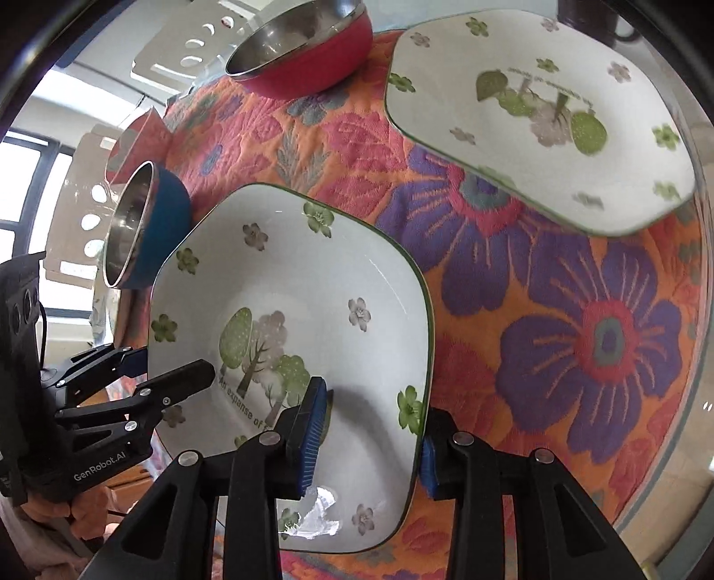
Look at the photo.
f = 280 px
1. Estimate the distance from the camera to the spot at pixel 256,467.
About 6.3 cm
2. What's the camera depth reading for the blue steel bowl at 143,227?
About 15.5 cm
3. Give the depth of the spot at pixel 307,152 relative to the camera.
About 17.9 cm
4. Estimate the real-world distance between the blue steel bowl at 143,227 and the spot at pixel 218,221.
About 8.7 cm
